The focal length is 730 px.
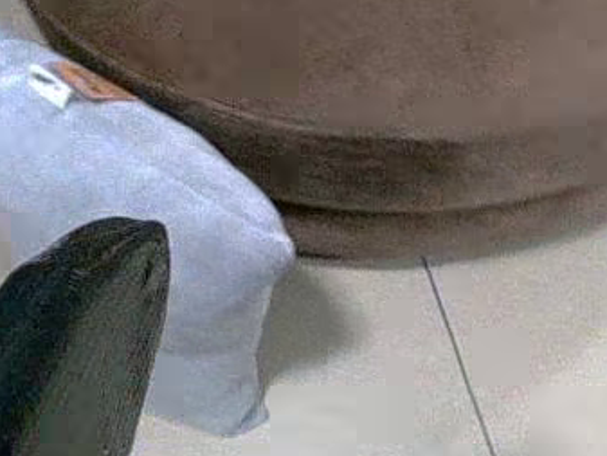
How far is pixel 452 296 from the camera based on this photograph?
80.3 centimetres

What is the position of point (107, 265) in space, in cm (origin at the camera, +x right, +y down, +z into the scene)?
(-2.2, 0.4, 8.3)

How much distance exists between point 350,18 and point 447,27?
0.214ft

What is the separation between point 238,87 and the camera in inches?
19.49

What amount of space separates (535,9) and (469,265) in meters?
0.393

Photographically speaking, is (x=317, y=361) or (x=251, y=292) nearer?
(x=251, y=292)

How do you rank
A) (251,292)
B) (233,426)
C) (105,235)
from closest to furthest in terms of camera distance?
(105,235), (251,292), (233,426)

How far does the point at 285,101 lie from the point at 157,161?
0.308 feet

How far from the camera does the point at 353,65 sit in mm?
478

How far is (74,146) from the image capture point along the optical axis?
1.527ft

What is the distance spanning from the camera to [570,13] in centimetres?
47.2

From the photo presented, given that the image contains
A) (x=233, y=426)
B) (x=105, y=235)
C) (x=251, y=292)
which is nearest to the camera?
(x=105, y=235)

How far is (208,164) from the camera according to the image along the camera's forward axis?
46.9 centimetres

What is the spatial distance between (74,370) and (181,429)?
28.91 inches

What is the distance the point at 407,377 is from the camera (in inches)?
30.40

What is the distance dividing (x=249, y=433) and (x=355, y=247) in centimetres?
21.8

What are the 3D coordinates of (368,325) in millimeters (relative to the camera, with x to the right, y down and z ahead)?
(71, 105, 798)

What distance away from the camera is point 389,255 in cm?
76.5

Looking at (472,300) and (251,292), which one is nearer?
(251,292)

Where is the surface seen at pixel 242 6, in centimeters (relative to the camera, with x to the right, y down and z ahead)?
(-4.2, -15.2, 49.5)

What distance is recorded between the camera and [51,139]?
1.536 ft

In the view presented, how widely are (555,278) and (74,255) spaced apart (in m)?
0.780

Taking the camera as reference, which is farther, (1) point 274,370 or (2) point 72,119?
(1) point 274,370
